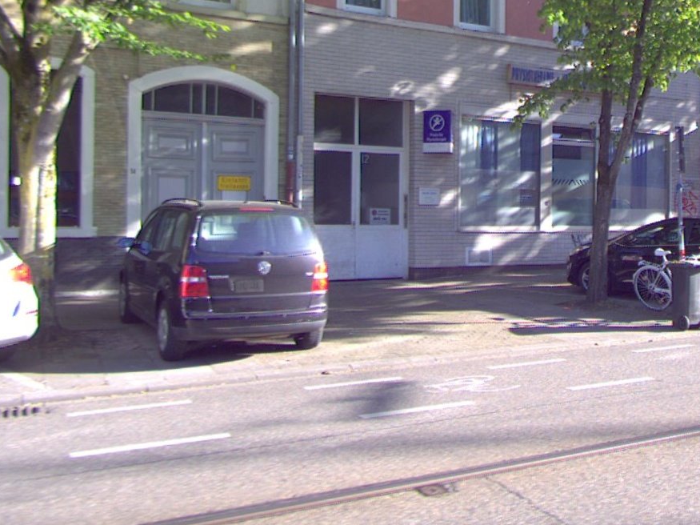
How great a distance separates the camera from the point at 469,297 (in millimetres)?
13092

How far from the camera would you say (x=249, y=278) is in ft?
27.7

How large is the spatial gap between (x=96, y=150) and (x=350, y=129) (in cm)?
473

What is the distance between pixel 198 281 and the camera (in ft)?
27.1

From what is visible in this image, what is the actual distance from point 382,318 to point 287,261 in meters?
2.97

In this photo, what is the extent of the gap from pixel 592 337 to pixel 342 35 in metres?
8.23

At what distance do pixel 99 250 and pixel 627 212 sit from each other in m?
11.7

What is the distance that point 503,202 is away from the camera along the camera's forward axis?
17068 mm

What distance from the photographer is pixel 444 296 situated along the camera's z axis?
13.3 metres

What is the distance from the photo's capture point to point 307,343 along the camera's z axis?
9.24 m

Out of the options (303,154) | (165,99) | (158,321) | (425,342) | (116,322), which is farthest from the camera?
(165,99)

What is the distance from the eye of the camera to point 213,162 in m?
14.8

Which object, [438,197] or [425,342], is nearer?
[425,342]

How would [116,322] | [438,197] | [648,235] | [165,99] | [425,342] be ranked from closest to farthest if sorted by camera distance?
[425,342] → [116,322] → [648,235] → [438,197] → [165,99]

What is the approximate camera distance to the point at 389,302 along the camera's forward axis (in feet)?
42.4

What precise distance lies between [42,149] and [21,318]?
2.14 meters

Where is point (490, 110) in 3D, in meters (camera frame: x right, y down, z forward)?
(3.05, -3.16, 16.63)

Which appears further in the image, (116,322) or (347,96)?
(347,96)

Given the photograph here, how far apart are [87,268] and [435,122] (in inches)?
270

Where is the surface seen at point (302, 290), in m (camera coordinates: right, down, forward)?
(-0.48, 0.28, 8.66)

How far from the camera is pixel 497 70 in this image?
16595mm

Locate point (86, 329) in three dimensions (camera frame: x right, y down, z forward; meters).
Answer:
(-3.25, 0.78, 10.64)

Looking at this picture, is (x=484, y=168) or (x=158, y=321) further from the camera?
(x=484, y=168)
